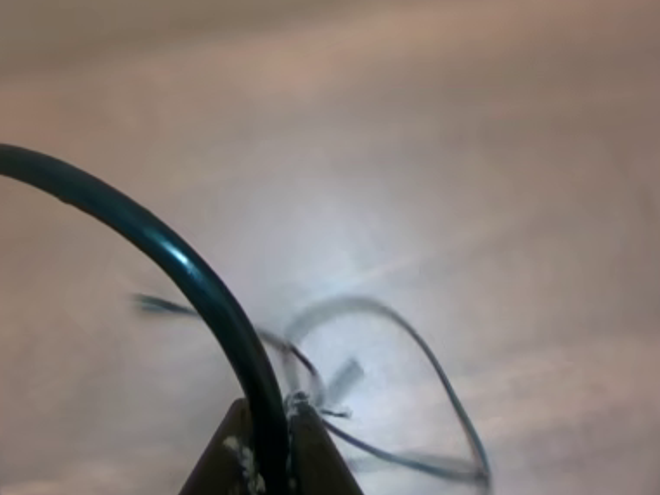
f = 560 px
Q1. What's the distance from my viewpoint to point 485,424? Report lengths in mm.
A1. I'd say 478 millimeters.

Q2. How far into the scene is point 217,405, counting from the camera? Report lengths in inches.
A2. 18.0 inches.

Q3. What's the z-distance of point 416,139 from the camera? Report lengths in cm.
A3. 53.4 centimeters or so.

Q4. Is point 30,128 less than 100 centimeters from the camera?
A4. Yes.

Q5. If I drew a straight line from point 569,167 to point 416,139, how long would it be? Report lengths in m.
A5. That's roughly 0.145 meters.

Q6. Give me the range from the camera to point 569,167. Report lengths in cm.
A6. Estimated at 54.3 centimeters.

